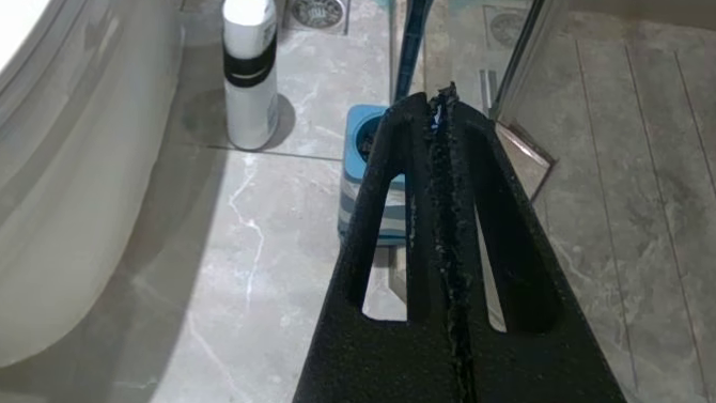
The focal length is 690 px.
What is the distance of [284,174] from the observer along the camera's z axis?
0.898 meters

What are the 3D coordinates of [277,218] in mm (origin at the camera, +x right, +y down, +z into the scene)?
(-100, 20, 866)

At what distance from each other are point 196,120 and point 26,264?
35.1 centimetres

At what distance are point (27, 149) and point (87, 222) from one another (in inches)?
11.03

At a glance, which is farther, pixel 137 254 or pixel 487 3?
pixel 487 3

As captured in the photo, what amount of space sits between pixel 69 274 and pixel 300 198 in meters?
0.291

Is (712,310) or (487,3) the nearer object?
(712,310)

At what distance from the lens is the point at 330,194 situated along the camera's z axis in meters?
0.890

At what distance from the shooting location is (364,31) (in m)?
1.046

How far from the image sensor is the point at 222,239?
2.758 feet

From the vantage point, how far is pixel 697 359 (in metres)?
0.778

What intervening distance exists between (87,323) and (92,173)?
172mm

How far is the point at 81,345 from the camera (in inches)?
29.85

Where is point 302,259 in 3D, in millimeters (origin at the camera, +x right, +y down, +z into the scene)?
(-66, 68, 841)

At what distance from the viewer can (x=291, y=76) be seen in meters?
0.980

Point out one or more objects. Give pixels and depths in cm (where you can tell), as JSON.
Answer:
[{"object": "teal toilet brush", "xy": [419, 17]}, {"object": "floor tiles", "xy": [235, 268], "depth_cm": 82.4}, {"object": "slim white cleaner", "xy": [251, 60], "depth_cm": 77.7}]

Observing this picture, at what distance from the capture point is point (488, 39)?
40.09 inches
